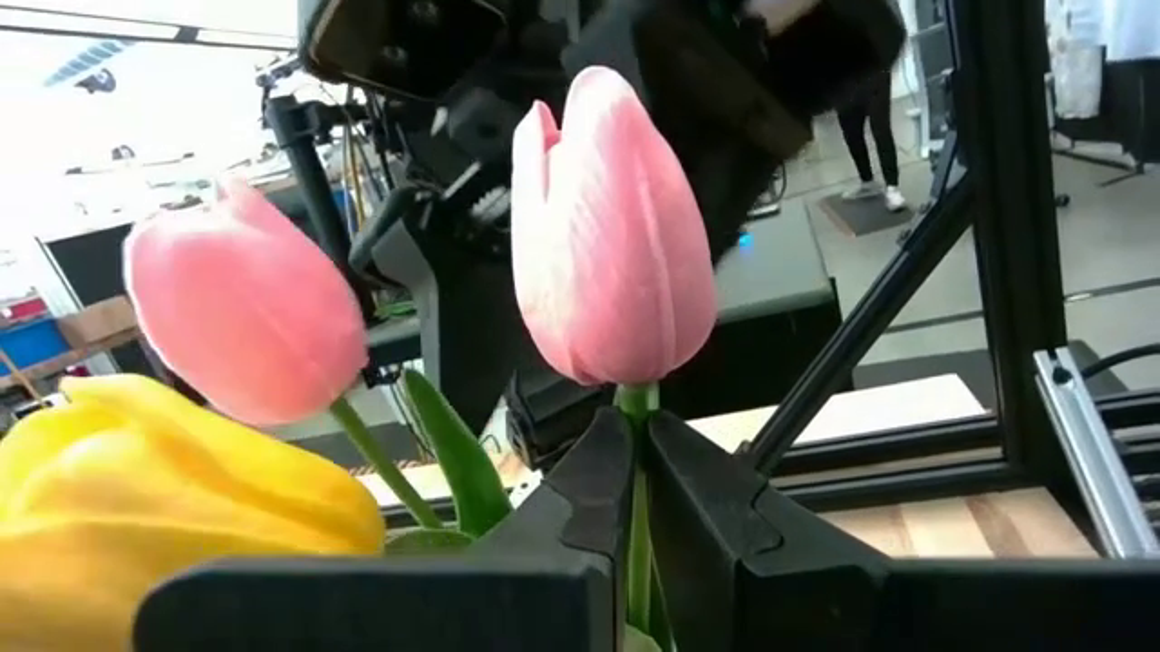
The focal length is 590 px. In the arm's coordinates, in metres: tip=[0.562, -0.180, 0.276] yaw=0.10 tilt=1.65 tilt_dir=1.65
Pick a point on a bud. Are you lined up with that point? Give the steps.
Bud: at (611, 254)
Where the gripper would land if it went straight down: (639, 433)
Gap right in the image ≈ 0.004 m
Gap up in the image ≈ -0.012 m (measured parallel to the ground, though from here the point appears above the landing spot)
Image right, in the arm's axes = (cos(yaw), sin(yaw)) = (cos(0.10), sin(0.10)) = (0.995, 0.100)
Image up, in the arm's axes = (-sin(yaw), cos(yaw)) = (-0.100, 0.995)
Move = gap right × image right + gap up × image up = 0.004 × (0.995, 0.100) + (-0.012) × (-0.100, 0.995) = (0.005, -0.012) m
Target = tip + move = (0.562, -0.180) + (0.005, -0.012) = (0.567, -0.192) m
Distance to move = √(0.005² + (-0.012)²) = 0.013 m
Lined up (within 0.02 m)? 0.013 < 0.02, so yes
